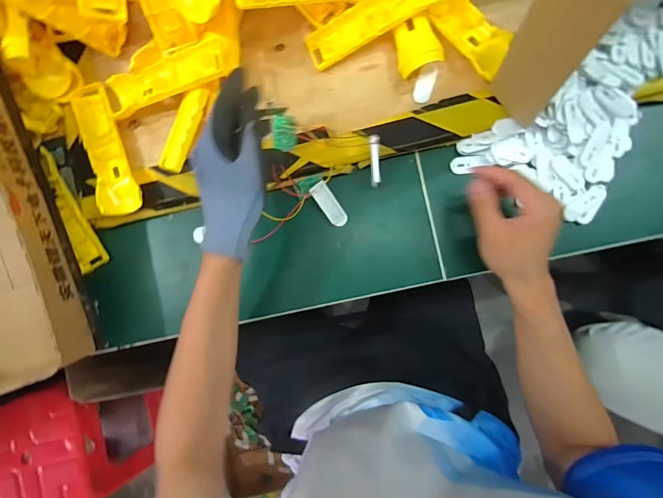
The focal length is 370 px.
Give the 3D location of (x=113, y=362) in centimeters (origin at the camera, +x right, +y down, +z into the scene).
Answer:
(-41.8, 21.9, 68.8)

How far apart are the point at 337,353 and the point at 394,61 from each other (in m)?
0.43

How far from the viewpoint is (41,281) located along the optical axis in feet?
1.25

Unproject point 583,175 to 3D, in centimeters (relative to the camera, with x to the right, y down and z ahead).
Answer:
(29.2, -8.4, 43.3)

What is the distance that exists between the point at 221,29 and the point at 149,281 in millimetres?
318

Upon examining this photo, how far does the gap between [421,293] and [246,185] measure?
337mm

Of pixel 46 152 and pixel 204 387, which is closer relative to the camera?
pixel 204 387

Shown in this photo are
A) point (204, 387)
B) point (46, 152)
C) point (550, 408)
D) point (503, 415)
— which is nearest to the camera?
point (204, 387)

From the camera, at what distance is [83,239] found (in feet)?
1.53

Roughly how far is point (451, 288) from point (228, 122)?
15.38 inches

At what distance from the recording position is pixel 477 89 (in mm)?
442

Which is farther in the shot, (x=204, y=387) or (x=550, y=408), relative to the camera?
(x=550, y=408)

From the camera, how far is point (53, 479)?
76.7cm

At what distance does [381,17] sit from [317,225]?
0.25 m

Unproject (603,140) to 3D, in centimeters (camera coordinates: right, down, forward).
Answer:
(30.7, -12.2, 42.4)

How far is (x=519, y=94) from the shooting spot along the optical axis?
398mm

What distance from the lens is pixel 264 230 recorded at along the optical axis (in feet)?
1.55

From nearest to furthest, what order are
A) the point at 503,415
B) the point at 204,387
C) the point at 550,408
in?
the point at 204,387 < the point at 550,408 < the point at 503,415

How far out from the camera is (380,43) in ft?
1.48

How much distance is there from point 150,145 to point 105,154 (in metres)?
0.05

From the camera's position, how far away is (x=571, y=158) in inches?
17.09

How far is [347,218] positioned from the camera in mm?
455

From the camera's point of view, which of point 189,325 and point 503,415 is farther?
point 503,415
